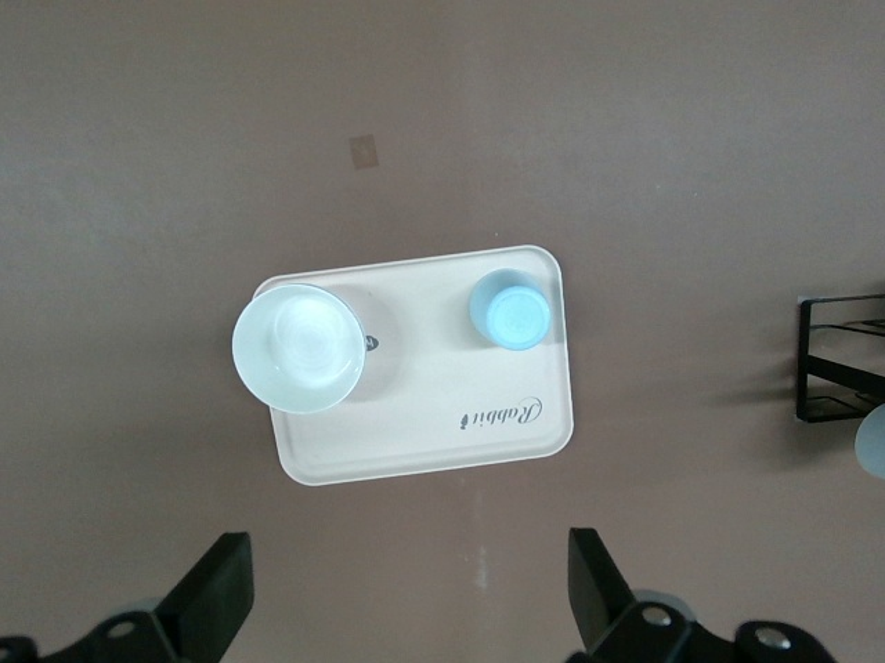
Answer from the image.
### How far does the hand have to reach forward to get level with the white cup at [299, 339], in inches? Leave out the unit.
14

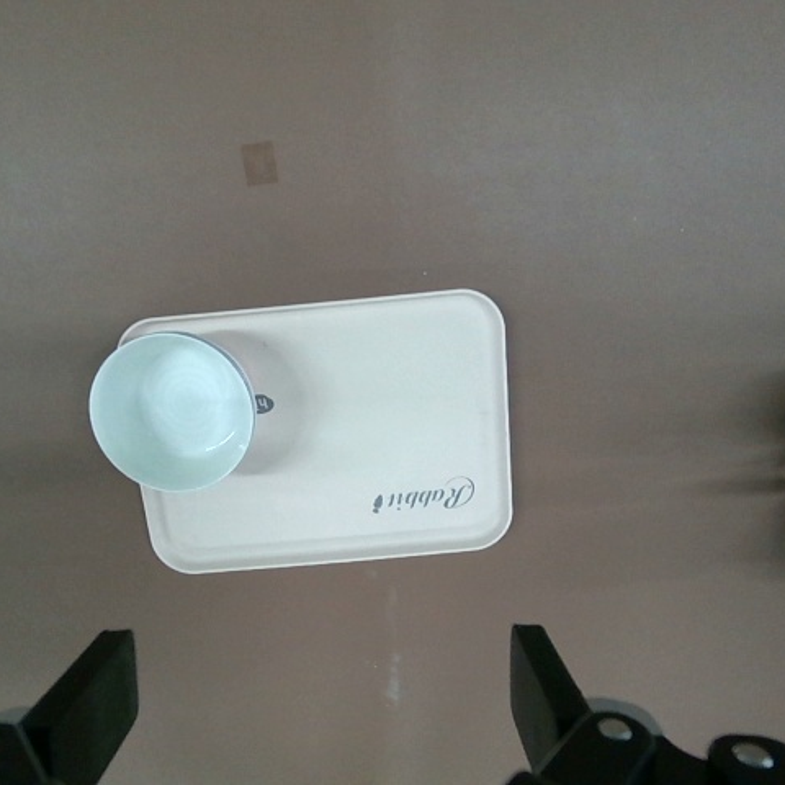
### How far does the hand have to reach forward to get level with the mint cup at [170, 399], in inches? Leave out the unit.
13

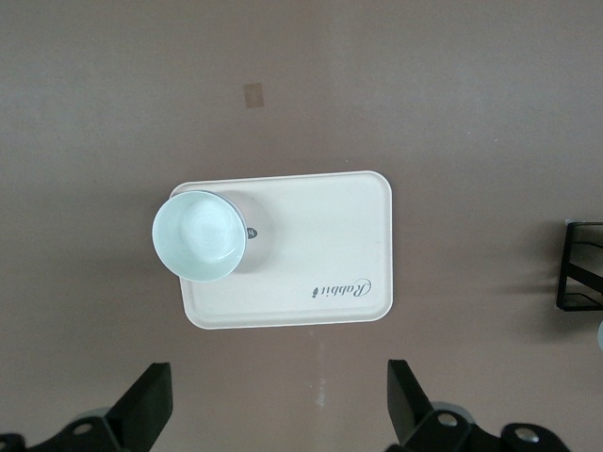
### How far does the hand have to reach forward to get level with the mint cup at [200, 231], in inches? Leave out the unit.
13

